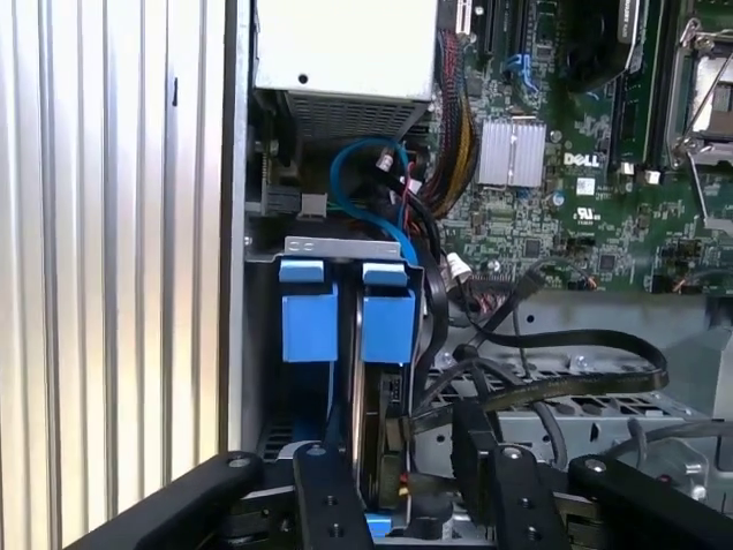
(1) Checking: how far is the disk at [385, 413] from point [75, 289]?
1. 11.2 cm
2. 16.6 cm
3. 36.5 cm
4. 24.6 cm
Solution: 4. 24.6 cm
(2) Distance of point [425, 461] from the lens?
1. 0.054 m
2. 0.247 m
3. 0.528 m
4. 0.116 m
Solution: 2. 0.247 m
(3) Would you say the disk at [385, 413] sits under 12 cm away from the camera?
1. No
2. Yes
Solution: 1. No
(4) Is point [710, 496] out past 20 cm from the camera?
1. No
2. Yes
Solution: 2. Yes
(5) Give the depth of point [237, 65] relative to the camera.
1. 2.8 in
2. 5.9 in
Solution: 2. 5.9 in
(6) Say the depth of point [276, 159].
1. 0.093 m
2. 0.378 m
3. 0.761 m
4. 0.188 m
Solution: 4. 0.188 m
